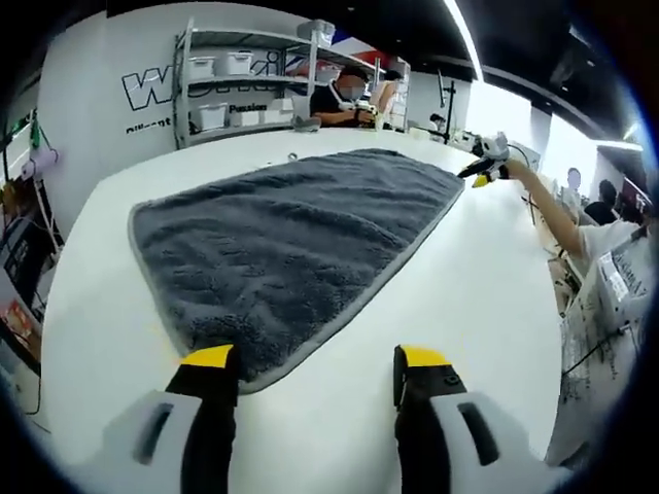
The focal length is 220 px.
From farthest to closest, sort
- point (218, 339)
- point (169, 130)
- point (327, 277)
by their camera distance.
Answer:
point (169, 130)
point (327, 277)
point (218, 339)

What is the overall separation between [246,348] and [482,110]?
21.107ft

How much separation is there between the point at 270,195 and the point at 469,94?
253.50 inches

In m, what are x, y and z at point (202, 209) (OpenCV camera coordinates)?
(-0.156, -0.051, 0.246)

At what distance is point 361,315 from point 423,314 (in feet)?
0.166

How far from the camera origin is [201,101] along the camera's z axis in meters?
1.771

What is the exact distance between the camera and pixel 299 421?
0.088m

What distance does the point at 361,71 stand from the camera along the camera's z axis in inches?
49.24

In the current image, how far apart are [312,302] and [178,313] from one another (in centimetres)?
10.1

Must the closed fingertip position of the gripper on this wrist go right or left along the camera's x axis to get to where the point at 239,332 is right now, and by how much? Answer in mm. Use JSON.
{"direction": "left", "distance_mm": 51}

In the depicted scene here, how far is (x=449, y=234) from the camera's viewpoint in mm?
254

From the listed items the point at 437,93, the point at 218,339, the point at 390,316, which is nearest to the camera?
the point at 218,339

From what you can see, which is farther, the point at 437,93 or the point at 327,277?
the point at 437,93

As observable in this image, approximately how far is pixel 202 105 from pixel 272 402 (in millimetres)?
2803

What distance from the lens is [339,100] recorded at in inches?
52.65

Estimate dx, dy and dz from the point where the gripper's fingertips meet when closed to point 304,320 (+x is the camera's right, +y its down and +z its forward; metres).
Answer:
(-0.010, -0.003, 0.015)

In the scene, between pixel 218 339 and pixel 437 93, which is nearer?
pixel 218 339

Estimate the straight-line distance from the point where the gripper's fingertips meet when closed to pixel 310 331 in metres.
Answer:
0.012

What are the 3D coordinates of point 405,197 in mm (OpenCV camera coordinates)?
(128, -81, 316)

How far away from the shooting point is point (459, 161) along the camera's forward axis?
2.785 feet

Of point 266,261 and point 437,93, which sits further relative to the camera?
point 437,93

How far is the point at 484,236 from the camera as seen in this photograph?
0.261m

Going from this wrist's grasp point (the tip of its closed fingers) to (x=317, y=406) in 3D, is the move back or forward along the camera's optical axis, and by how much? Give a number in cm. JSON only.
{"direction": "back", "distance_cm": 2.8}

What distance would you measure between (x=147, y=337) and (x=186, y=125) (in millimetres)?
2016

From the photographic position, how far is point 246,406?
3.60 inches

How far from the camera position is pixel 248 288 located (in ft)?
0.509

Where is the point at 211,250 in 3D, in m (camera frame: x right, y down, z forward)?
(-0.105, 0.002, 0.185)
